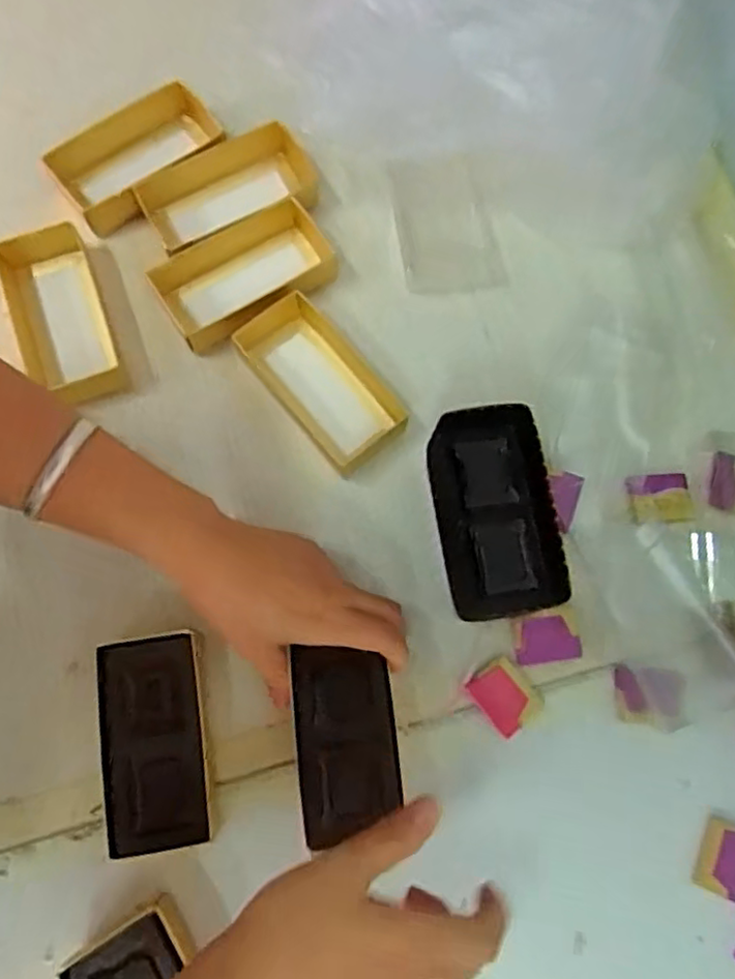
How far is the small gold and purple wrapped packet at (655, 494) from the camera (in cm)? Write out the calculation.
Endpoints: (627, 499), (692, 499)
Real span ~ 4.2 cm
Apparent span = 692 - 627 = 65 px
Focal length ~ 690 px
Distance from the camera = focal length * real span / apparent span = 690 * 4.2 / 65 = 44.6 cm
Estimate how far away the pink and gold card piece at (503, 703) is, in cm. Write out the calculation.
Endpoints: (480, 668), (527, 722)
Real span ~ 4.4 cm
Apparent span = sqrt((527 - 480)**2 + (722 - 668)**2) = 72 px
Distance from the camera = focal length * real span / apparent span = 690 * 4.4 / 72 = 42.2 cm
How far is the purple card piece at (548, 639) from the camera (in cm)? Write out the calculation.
Endpoints: (514, 640), (581, 640)
Real span ~ 4.1 cm
Apparent span = 581 - 514 = 67 px
Distance from the camera = focal length * real span / apparent span = 690 * 4.1 / 67 = 42.2 cm
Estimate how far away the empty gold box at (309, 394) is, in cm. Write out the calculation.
Endpoints: (259, 312), (378, 451)
Real span ~ 12.1 cm
Apparent span = sqrt((378 - 259)**2 + (451 - 312)**2) = 183 px
Distance from the camera = focal length * real span / apparent span = 690 * 12.1 / 183 = 45.6 cm
